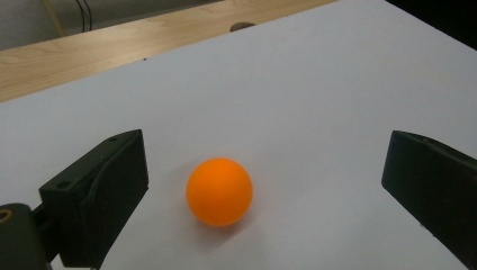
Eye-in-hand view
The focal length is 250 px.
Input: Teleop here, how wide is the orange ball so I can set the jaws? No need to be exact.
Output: 4 cm.
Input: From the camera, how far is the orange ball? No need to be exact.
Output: 14 cm.
